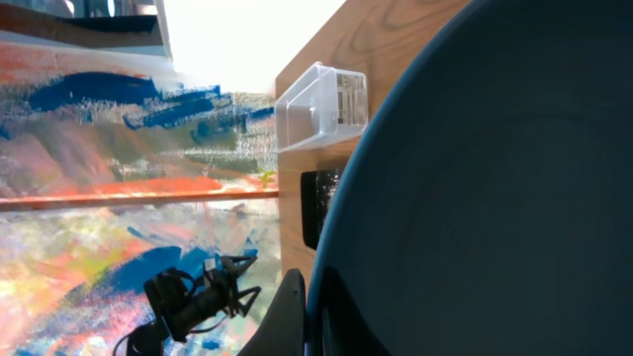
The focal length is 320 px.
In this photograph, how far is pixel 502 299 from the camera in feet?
0.47

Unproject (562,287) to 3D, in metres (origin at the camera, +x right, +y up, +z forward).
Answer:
(0.116, -0.052, 0.148)

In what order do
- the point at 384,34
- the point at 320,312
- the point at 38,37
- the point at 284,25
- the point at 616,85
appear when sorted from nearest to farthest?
the point at 320,312
the point at 616,85
the point at 384,34
the point at 284,25
the point at 38,37

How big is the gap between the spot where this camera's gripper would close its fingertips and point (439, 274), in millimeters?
65

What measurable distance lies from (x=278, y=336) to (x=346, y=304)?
1.8 centimetres

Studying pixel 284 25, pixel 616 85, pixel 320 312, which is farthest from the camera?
pixel 284 25

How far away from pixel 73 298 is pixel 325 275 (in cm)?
124.1

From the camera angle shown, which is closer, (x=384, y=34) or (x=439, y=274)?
(x=439, y=274)

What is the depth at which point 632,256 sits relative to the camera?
5.88 inches

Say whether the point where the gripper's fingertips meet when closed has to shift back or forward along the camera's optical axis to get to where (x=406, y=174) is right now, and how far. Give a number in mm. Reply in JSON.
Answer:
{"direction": "forward", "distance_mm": 24}

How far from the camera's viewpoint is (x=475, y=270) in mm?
137

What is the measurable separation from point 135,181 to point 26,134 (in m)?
0.32

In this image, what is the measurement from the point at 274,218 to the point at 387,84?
81.4 cm

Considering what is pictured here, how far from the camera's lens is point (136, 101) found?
3.440 ft

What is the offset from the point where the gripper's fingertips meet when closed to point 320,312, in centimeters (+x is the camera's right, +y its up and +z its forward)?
(0.2, 0.0, -1.3)

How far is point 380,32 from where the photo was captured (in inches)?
21.23

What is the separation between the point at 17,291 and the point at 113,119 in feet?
1.92

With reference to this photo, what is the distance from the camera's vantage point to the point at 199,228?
1.13 meters

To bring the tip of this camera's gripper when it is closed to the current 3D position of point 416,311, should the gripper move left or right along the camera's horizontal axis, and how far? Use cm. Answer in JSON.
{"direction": "right", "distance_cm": 4.3}

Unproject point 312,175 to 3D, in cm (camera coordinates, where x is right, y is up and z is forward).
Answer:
(-0.4, 0.2, 82.8)

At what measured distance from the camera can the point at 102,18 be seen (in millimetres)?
920

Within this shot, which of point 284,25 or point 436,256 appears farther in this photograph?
point 284,25

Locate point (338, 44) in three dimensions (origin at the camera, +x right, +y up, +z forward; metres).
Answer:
(0.054, 0.282, 0.686)

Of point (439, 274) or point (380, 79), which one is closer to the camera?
point (439, 274)

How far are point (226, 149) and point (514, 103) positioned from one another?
1.10 metres

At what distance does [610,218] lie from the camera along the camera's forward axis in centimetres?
14.6

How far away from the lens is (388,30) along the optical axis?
0.52 m
